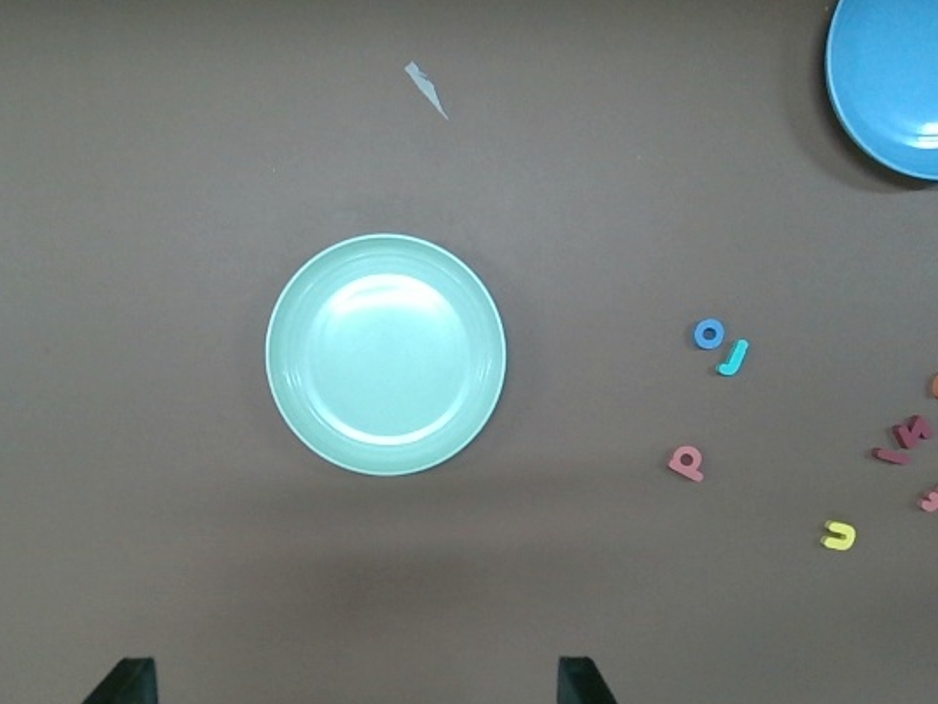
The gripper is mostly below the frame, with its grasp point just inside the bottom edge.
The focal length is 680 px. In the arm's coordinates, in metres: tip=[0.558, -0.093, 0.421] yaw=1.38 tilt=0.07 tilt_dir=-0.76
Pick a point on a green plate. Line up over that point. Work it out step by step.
Green plate: at (387, 354)
Going straight down, the gripper lands at: (409, 415)
Error right in the image ≈ -0.017 m
Error up in the image ≈ 0.053 m
Image right, in the arm's axes = (cos(yaw), sin(yaw)) = (cos(1.38), sin(1.38)) = (0.190, 0.982)
Image up, in the arm's axes = (-sin(yaw), cos(yaw)) = (-0.982, 0.190)
Move = error right × image right + error up × image up = -0.017 × (0.190, 0.982) + 0.053 × (-0.982, 0.190) = (-0.055, -0.007) m
Goal = tip + move = (0.558, -0.093) + (-0.055, -0.007) = (0.503, -0.100) m
Length of the move = √((-0.055)² + (-0.007)²) = 0.055 m
Lined up before the move (within 0.02 m)? 0.055 ≥ 0.02, so no
